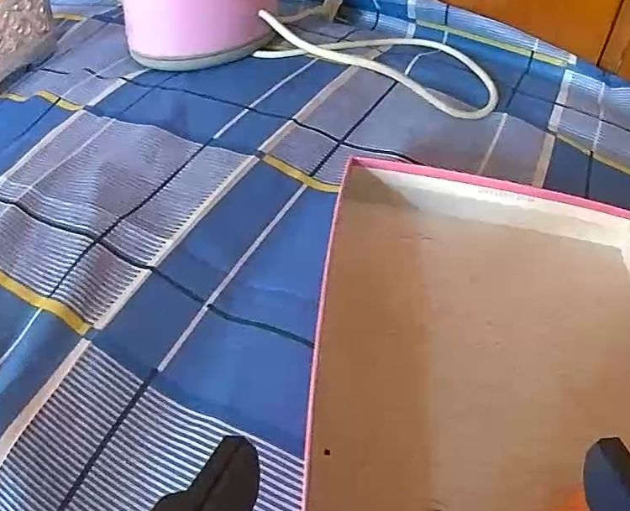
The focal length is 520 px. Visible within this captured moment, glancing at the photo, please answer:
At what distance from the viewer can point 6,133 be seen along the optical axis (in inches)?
14.09

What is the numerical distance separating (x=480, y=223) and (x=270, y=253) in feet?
0.40

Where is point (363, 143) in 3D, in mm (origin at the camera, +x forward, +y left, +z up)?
(344, -31, 76)

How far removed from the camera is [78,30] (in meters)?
0.49

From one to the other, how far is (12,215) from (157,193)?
0.10 m

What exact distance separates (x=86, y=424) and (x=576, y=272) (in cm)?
26.7

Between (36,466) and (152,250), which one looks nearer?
(36,466)

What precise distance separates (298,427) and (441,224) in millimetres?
144

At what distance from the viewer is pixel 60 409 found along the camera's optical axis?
0.20m

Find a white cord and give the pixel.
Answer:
[472, 114]

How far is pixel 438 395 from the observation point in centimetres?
21.2

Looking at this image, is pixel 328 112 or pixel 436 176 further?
pixel 328 112

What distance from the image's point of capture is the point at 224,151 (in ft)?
1.08

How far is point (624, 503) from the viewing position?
0.07 m

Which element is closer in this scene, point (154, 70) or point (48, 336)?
point (48, 336)

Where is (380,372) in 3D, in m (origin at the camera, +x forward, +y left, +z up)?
(0.218, -0.028, -0.050)

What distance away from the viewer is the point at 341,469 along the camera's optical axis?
18.6 cm

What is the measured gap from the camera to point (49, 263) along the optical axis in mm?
260
